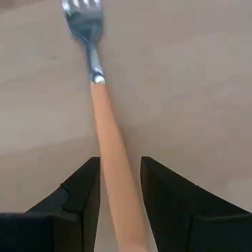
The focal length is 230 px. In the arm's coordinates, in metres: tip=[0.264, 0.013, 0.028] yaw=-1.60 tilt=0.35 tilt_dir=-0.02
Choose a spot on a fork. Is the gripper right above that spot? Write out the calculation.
Fork: at (104, 133)
Going straight down, the gripper lands at: (111, 156)
Gap right in the picture ≈ -0.004 m
Gap up in the picture ≈ 0.016 m
Picture right, in the arm's axes = (cos(yaw), sin(yaw)) = (cos(-1.60), sin(-1.60)) = (-0.029, -1.000)
Picture up, in the arm's axes = (-sin(yaw), cos(yaw)) = (1.000, -0.029)
Move = gap right × picture right + gap up × picture up = -0.004 × (-0.029, -1.000) + 0.016 × (1.000, -0.029) = (0.016, 0.004) m
New position = tip + move = (0.264, 0.013) + (0.016, 0.004) = (0.280, 0.017) m
Length of the move = √(0.016² + 0.004²) = 0.016 m
Lined up (within 0.02 m)? 0.016 < 0.02, so yes
